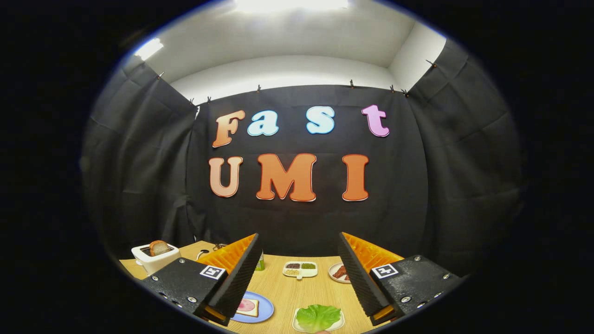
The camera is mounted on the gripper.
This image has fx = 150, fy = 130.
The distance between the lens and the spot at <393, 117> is 900mm.
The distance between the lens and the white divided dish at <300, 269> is 575mm.
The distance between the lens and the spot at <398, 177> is 817mm.
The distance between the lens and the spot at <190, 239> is 921mm.
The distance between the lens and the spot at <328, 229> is 838mm.
